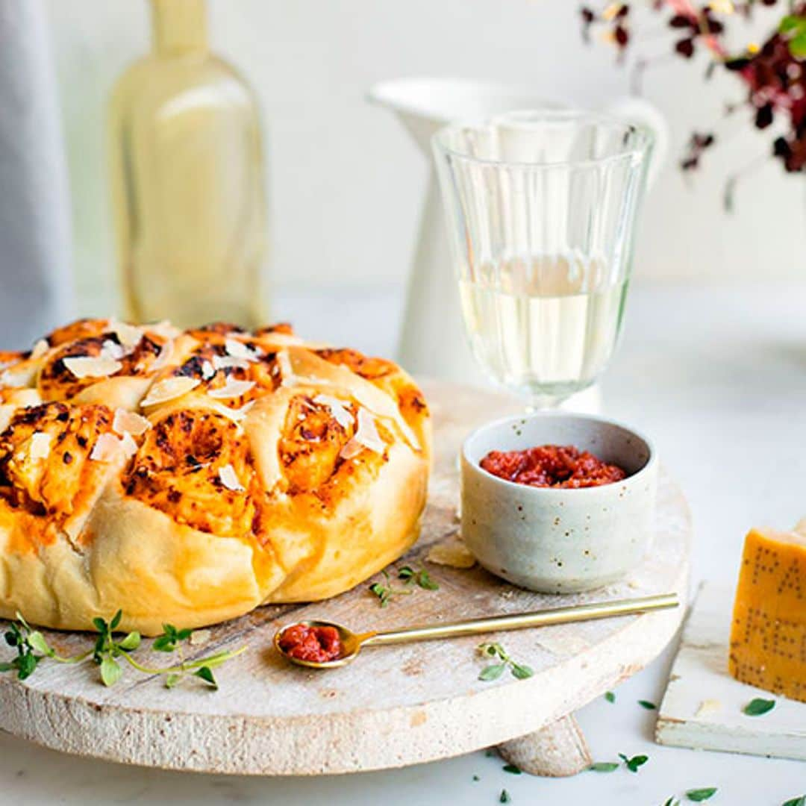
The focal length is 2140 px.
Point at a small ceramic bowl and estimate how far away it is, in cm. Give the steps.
Pixel: (560, 516)
Opposite edges: (463, 507), (653, 504)
Apparent span = sqrt((653 - 463)^2 + (507 - 504)^2) = 190 px
True span: about 6.8 cm
Distance = focal length * true span / apparent span = 2140 * 6.8 / 190 = 76.6 cm
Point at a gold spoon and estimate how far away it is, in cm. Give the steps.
Pixel: (474, 625)
Opposite edges: (277, 648), (677, 600)
Apparent span = sqrt((677 - 277)^2 + (648 - 600)^2) = 403 px
True span: about 14.1 cm
Distance = focal length * true span / apparent span = 2140 * 14.1 / 403 = 74.9 cm
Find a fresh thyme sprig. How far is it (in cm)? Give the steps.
Pixel: (405, 587)
Opposite edges: (370, 592), (430, 577)
Apparent span = sqrt((430 - 370)^2 + (592 - 577)^2) = 62 px
True span: about 2.3 cm
Distance = focal length * true span / apparent span = 2140 * 2.3 / 62 = 79.4 cm
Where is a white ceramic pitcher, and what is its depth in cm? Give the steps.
Pixel: (433, 252)
Opposite edges: (430, 375), (493, 83)
Apparent span = sqrt((493 - 430)^2 + (375 - 83)^2) = 299 px
True span: about 14.2 cm
Distance = focal length * true span / apparent span = 2140 * 14.2 / 299 = 101.6 cm
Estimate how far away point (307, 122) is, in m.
1.216
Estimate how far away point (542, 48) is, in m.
1.193
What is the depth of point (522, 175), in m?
0.836
